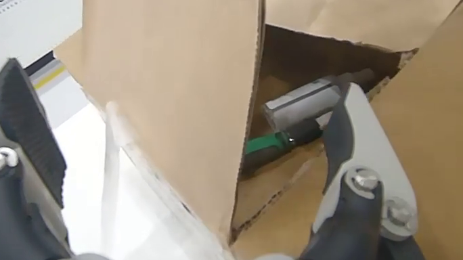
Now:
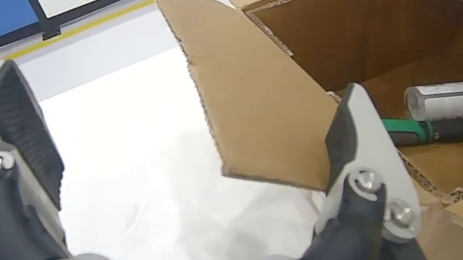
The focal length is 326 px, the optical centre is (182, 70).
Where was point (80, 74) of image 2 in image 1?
hidden
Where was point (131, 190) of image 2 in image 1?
out of view
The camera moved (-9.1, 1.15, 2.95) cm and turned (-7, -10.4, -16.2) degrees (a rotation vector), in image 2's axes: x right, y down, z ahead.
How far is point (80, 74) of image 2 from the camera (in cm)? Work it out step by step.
Same point in image 1: hidden, so can't triangulate
Estimated depth ≈ 181.5 cm
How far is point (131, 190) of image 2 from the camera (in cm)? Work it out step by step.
Same point in image 1: out of view, so can't triangulate
Estimated depth ≈ 37.9 cm
